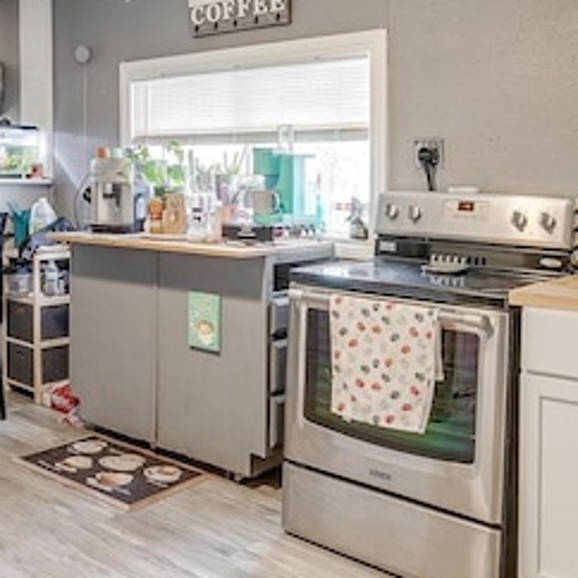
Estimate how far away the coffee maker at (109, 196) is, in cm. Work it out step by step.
Edge pixels: (108, 149), (108, 231)
Real size: about 40.2 cm
Apparent size = 231 - 149 = 82 px
Focal length: about 760 px
Distance from the camera = focal length * real size / apparent size = 760 * 40.2 / 82 = 372.6 cm
